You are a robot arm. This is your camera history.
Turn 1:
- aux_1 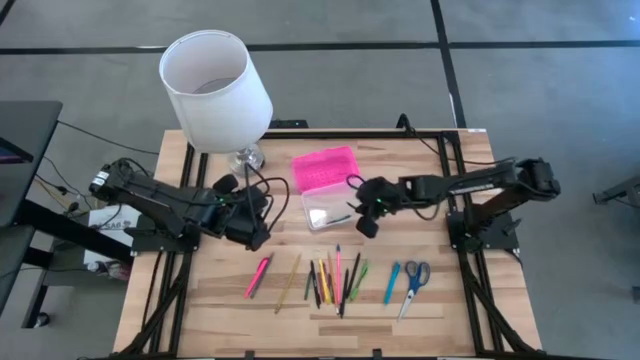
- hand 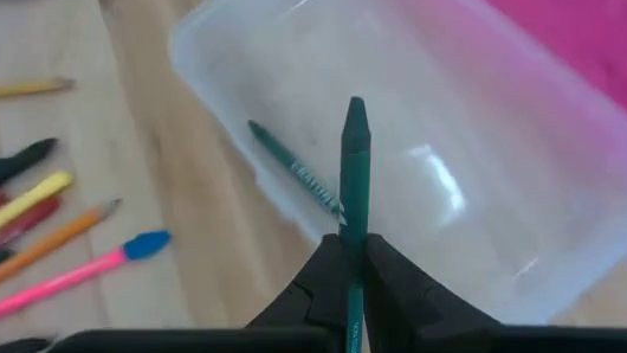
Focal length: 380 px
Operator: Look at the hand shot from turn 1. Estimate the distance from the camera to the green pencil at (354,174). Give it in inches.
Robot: 3.7
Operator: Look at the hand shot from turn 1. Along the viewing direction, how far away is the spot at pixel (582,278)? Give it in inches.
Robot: 6.5
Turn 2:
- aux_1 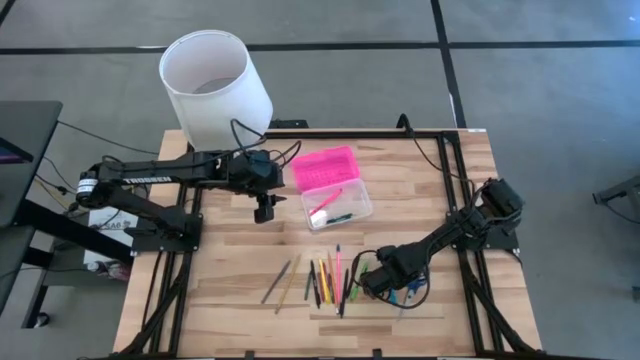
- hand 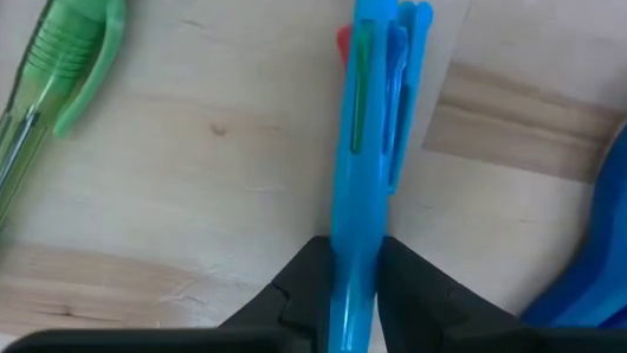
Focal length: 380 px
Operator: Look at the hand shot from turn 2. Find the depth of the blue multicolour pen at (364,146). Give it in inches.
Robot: 3.1
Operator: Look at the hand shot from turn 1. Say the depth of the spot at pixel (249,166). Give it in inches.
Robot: 8.5
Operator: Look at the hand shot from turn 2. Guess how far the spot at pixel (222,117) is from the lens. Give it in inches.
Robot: 3.4
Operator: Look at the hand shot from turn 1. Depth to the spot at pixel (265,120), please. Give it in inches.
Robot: 8.7
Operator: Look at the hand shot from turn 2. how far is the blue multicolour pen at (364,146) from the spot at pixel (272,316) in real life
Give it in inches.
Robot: 1.5
